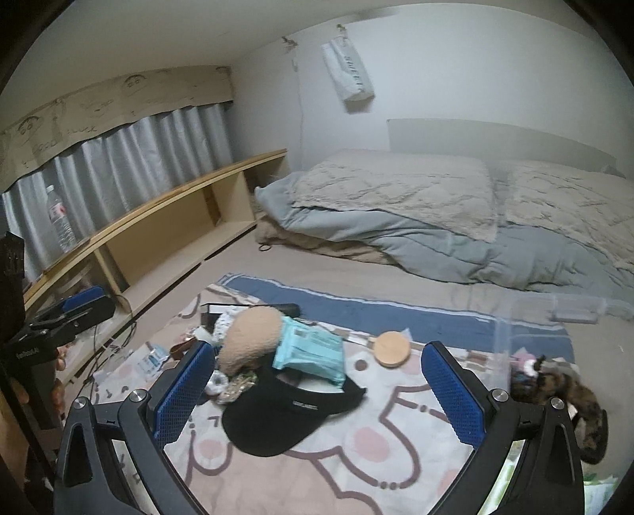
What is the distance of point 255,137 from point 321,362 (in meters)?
1.28

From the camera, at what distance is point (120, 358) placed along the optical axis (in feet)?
1.61

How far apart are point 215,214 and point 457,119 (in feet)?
4.00

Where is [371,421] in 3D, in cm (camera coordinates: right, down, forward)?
(7.9, 22.7, 31.9)

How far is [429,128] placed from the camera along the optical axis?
31.20 inches

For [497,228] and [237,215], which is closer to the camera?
[497,228]

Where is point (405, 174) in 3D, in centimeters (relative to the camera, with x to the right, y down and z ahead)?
(26.1, -30.1, 66.9)

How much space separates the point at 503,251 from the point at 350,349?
1.474ft

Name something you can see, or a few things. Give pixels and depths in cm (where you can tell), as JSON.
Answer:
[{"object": "water bottle", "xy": [60, 218]}, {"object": "round wooden lid", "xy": [391, 349], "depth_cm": 40.5}, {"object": "clear plastic bin", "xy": [555, 329]}, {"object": "teal packet", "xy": [313, 353], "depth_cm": 40.0}, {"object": "tan plush ball", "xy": [250, 337], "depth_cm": 38.2}, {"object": "black visor cap", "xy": [285, 412], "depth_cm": 31.6}]

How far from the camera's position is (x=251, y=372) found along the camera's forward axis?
1.240 feet

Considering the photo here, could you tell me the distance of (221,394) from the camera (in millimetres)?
360

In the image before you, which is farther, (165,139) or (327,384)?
(165,139)

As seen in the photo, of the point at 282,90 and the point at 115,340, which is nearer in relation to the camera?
the point at 115,340

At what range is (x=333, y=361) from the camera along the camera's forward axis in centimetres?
40.3

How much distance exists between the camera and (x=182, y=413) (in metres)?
0.07

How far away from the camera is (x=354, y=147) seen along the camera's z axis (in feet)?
3.31

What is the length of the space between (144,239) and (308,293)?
2.520 feet

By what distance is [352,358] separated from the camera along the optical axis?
1.406 ft
